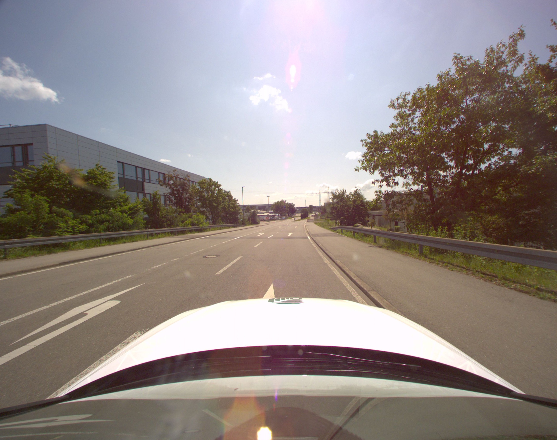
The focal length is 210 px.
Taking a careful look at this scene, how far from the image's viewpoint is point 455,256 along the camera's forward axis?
19.6 feet

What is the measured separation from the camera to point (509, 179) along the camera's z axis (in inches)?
270

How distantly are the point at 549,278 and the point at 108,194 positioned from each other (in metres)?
20.0

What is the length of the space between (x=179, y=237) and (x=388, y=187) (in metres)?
16.9

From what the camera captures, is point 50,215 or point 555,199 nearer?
point 555,199

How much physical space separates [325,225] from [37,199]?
91.5 feet

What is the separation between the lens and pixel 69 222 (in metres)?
10.2

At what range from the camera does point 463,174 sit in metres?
11.1

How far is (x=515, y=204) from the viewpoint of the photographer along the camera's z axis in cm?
648

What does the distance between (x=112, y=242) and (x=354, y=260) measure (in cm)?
1468

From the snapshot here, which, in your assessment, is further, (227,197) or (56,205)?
(227,197)

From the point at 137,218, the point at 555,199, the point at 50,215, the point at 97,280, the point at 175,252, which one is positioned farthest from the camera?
the point at 137,218

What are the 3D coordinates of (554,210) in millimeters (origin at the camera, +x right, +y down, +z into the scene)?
(8740, -272, 6699)

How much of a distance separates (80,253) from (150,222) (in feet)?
43.4

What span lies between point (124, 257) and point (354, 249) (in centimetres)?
990

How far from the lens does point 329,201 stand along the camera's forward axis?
1747 inches

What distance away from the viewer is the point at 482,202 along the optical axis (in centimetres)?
1025

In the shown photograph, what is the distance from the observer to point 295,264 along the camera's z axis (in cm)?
706

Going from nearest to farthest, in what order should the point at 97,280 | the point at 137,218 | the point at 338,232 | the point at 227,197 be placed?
1. the point at 97,280
2. the point at 137,218
3. the point at 338,232
4. the point at 227,197

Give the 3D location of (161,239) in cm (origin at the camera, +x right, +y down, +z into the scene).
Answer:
(-938, 157, 1623)

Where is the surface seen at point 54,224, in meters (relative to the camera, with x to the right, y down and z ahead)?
(-11.54, 0.29, 10.55)

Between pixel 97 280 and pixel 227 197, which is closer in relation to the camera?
pixel 97 280

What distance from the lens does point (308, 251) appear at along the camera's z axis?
9843 mm
